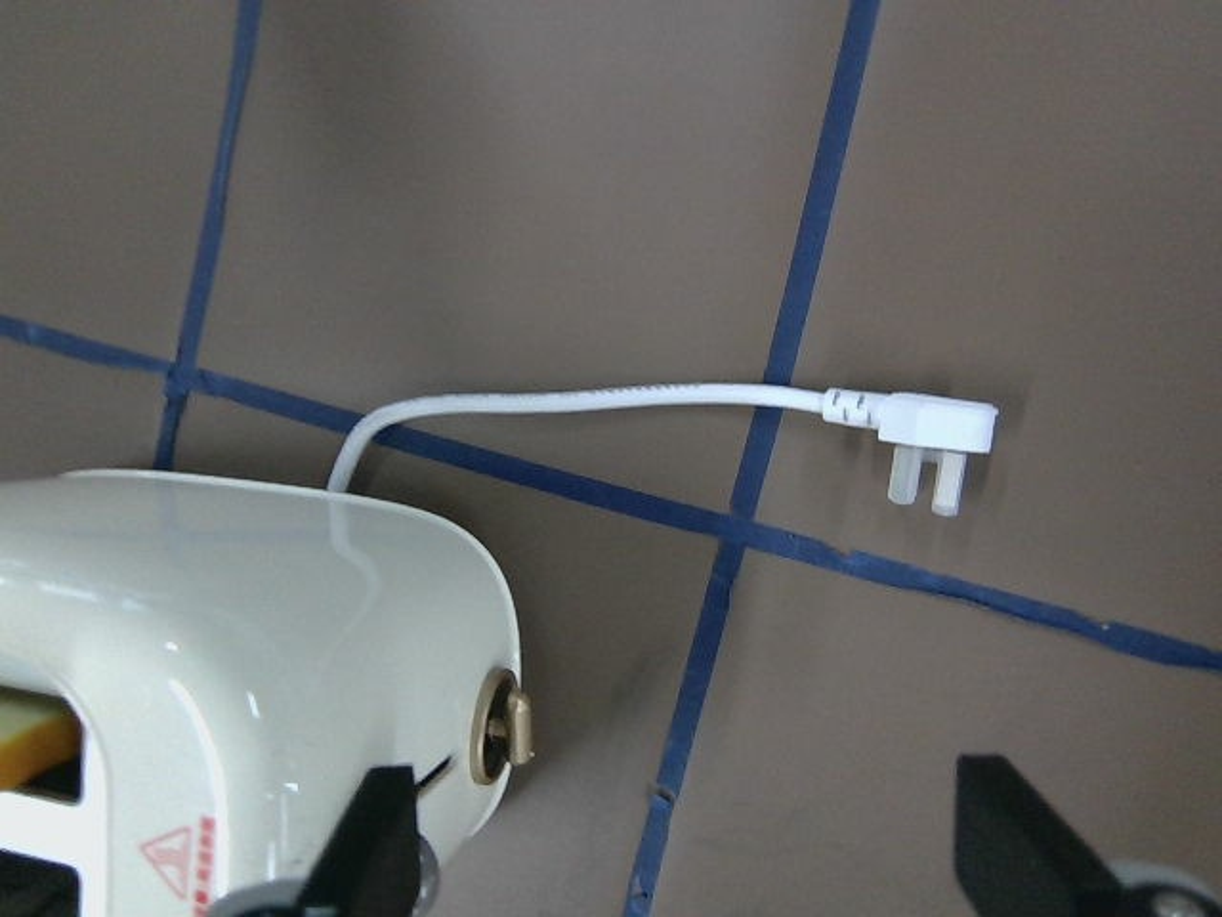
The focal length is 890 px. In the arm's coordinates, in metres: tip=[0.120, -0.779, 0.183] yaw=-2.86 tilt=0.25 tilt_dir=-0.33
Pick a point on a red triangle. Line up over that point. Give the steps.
Red triangle: at (167, 851)
Where the gripper would land: (746, 624)
Error right in the image: about -0.119 m
Error up in the image: about -0.027 m
Image right, in the arm's axes = (cos(yaw), sin(yaw)) = (cos(-2.86), sin(-2.86)) = (-0.961, -0.278)
Image up, in the arm's axes = (-sin(yaw), cos(yaw)) = (0.278, -0.961)
Move = error right * image right + error up * image up = -0.119 * (-0.961, -0.278) + (-0.027) * (0.278, -0.961) = (0.107, 0.059) m
Target = tip + move = (0.120, -0.779) + (0.107, 0.059) = (0.227, -0.720) m
Distance to move = sqrt(0.107^2 + 0.059^2) = 0.122 m
Lined up to begin with (within 0.02 m)? 0.122 >= 0.02, so no
